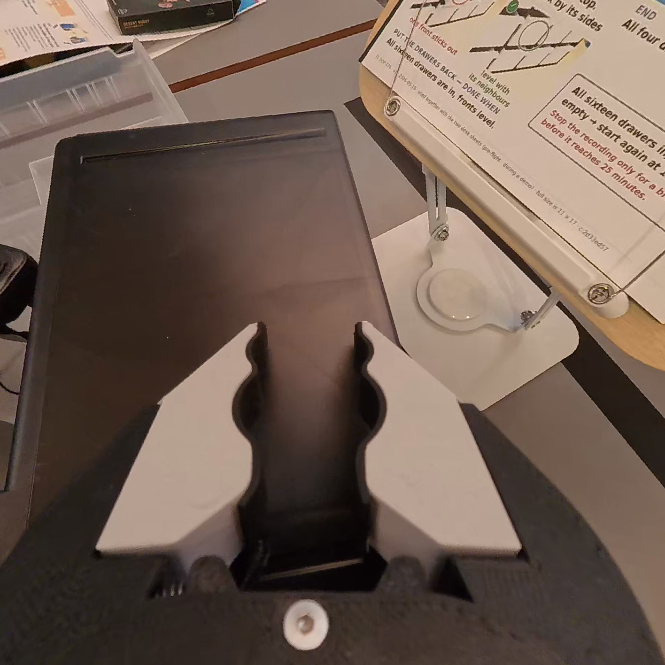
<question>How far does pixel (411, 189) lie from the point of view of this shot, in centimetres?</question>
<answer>50.6 centimetres.</answer>
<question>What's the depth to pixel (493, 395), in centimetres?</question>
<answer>37.4 centimetres.</answer>
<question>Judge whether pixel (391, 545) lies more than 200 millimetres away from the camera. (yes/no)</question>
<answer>No.</answer>
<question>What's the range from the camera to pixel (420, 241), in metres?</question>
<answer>0.461 metres.</answer>
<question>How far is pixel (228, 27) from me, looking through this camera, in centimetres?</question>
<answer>65.6 centimetres.</answer>
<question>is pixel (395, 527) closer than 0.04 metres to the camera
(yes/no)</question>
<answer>No.</answer>
